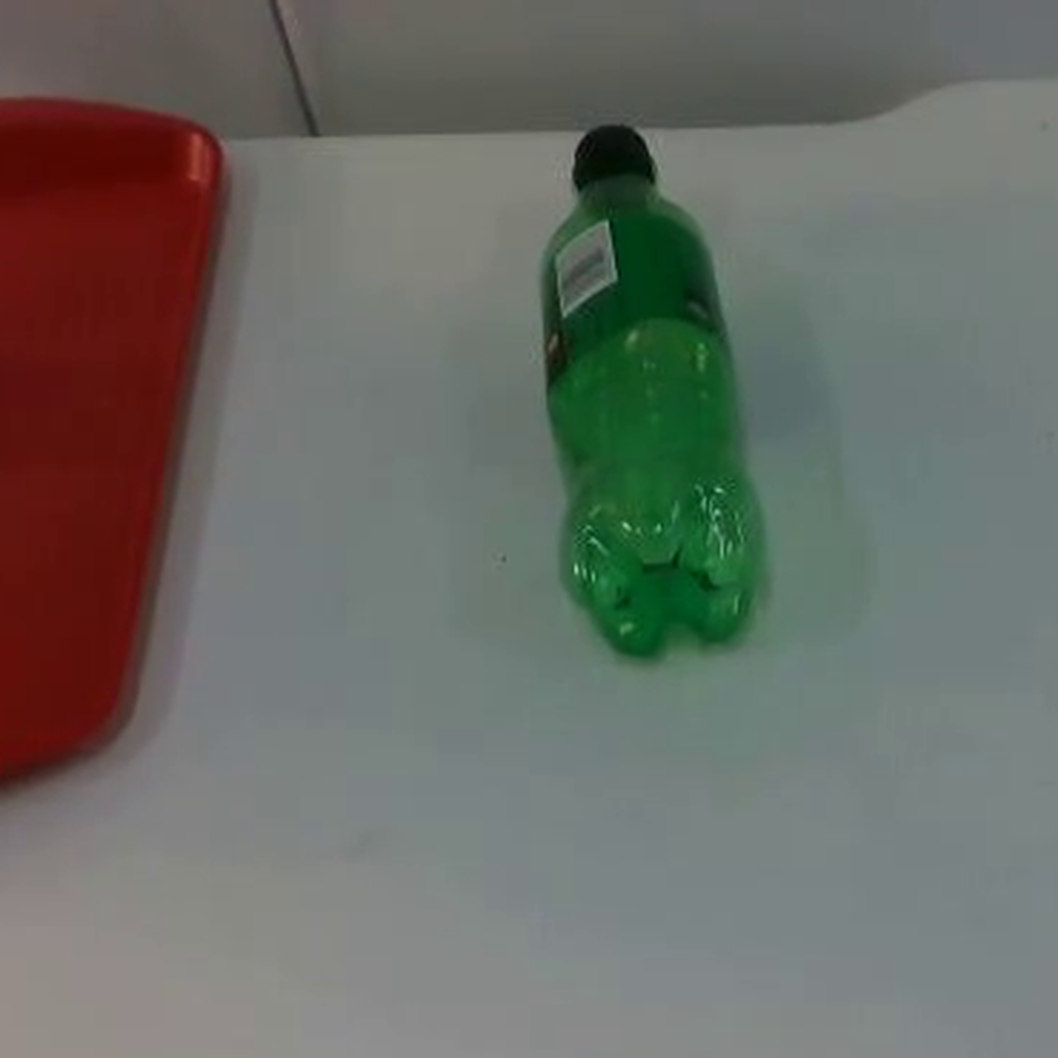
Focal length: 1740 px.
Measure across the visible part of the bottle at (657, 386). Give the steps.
True span ≈ 6.1 cm
Edge pixels: (547, 398), (732, 379)
Span in the image = sqrt((732 - 547)^2 + (398 - 379)^2) = 186 px
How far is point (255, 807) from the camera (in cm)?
51.4
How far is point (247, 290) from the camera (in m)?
0.69
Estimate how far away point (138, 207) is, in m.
0.73
